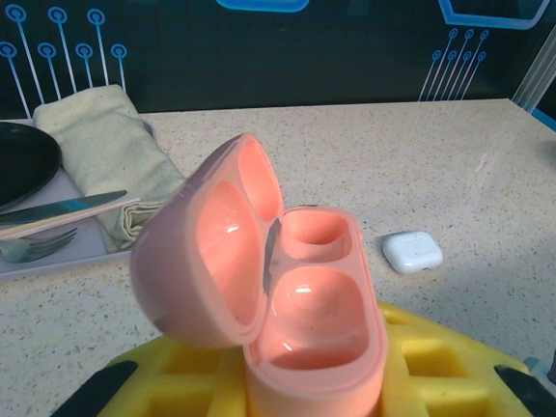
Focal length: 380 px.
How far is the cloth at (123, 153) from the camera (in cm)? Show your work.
Real size ≈ 9.0 cm
Endpoints: (74, 182), (152, 137)
Size in the image = √((152 - 74)² + (182 - 137)²) = 90 px
Distance from the camera = focal length · real size / size in the image = 380 · 9.0 / 90 = 38.0 cm
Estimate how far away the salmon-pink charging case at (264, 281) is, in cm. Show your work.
Real size ≈ 4.4 cm
Endpoints: (173, 196), (379, 387)
Size in the image = √((379 - 173)² + (387 - 196)²) = 281 px
Distance from the camera = focal length · real size / size in the image = 380 · 4.4 / 281 = 6.0 cm
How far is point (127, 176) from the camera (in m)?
0.386
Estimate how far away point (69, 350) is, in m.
0.270
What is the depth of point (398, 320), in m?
0.079
